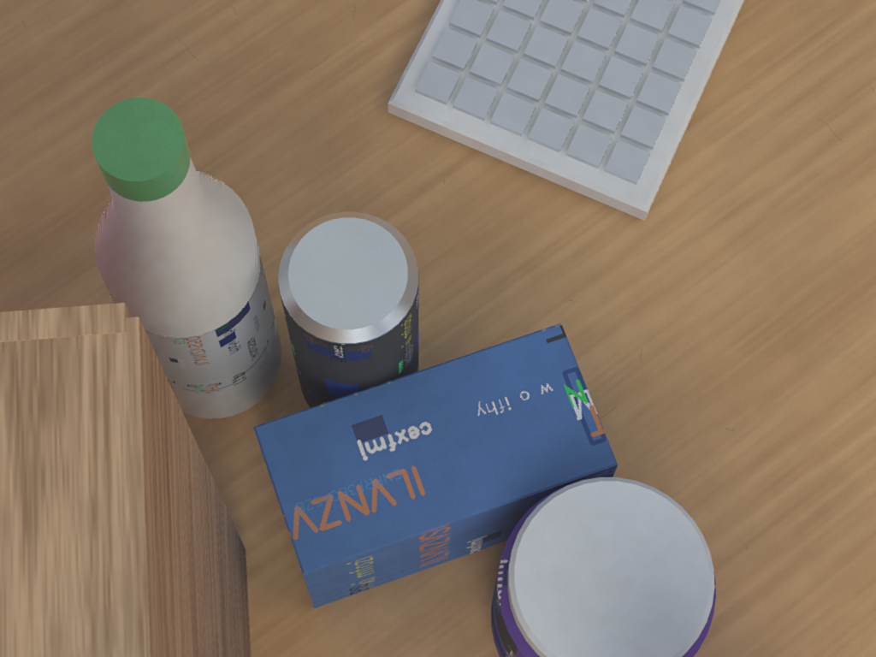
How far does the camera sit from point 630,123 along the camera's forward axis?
0.823 meters

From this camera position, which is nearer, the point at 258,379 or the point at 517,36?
the point at 258,379

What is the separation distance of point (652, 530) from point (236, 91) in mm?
306

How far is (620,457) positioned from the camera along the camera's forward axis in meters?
0.790

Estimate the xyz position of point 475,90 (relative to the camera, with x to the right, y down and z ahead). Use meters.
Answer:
(0.017, -0.110, 0.827)

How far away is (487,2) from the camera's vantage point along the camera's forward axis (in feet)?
2.774

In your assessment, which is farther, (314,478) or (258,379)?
(258,379)

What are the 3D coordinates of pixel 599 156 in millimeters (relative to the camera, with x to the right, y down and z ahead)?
(73, -79, 818)

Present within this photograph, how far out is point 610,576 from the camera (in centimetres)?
67.4

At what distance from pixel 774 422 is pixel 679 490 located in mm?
54

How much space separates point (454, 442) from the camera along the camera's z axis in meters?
0.711

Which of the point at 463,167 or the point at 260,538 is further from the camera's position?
the point at 463,167

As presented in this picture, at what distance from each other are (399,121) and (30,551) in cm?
42.0

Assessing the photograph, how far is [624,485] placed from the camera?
0.685 meters

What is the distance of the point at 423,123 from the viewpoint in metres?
0.834

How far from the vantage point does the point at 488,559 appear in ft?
2.544

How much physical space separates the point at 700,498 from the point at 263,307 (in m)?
0.212
